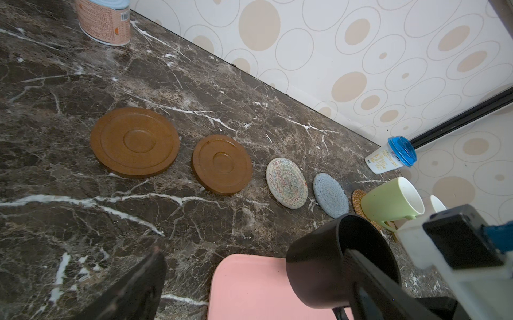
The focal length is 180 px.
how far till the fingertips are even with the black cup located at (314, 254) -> About 7 cm.
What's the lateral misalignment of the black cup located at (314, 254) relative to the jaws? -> Right: 7 cm.
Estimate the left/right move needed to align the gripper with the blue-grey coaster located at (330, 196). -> Right: 18 cm.
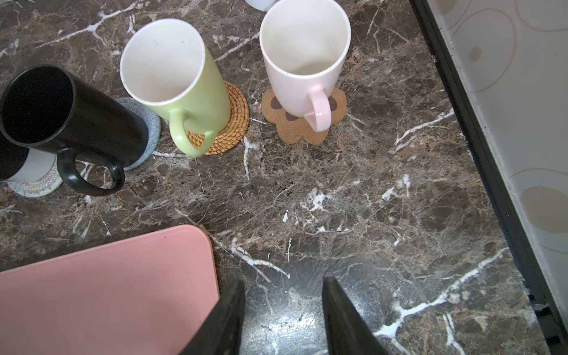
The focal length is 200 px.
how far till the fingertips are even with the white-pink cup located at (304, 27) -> About 19 cm.
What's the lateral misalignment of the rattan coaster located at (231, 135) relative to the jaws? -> Left: 7 cm.
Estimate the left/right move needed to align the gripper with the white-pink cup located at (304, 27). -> Right: 2 cm.
